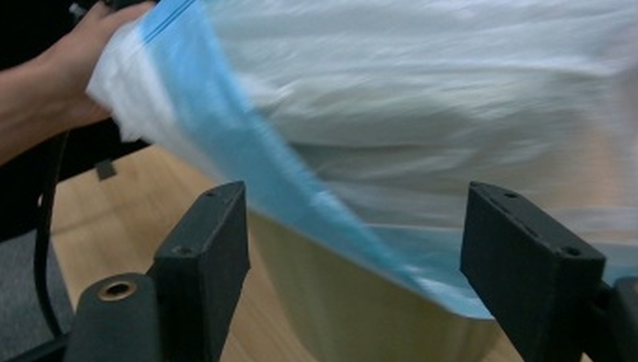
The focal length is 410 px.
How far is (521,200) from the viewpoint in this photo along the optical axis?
0.092m

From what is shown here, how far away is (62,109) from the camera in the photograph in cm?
31.2

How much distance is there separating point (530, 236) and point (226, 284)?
0.204 ft

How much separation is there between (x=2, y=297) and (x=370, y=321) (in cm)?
148.3

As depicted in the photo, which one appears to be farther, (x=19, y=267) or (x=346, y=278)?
(x=19, y=267)

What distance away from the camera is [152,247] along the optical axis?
1.225ft

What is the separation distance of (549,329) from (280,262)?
15.5 cm

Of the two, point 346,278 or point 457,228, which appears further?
point 346,278

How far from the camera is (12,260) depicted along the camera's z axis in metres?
1.373

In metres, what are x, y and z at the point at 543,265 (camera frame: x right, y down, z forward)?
(0.041, 0.016, 0.074)

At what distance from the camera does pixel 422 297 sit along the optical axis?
0.189 meters

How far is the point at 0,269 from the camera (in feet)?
4.416

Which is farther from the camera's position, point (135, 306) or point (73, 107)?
point (73, 107)

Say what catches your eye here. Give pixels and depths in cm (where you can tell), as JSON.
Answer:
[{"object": "bag", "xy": [448, 105]}, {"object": "bin", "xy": [374, 329], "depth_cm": 20.7}]

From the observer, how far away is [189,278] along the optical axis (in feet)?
0.231

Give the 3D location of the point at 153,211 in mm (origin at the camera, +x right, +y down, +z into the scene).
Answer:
(-171, 32, 419)

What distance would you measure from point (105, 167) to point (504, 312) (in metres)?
0.524

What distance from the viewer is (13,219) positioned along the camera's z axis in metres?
1.261
